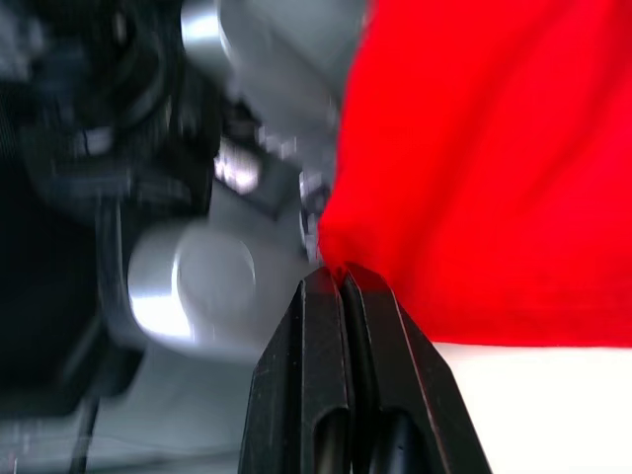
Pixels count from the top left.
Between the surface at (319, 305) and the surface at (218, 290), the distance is 0.197 metres.
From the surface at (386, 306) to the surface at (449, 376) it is 0.016 metres.
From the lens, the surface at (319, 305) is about 0.072 metres away.
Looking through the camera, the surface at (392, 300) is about 0.074 metres away.
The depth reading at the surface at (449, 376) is 0.063 metres.
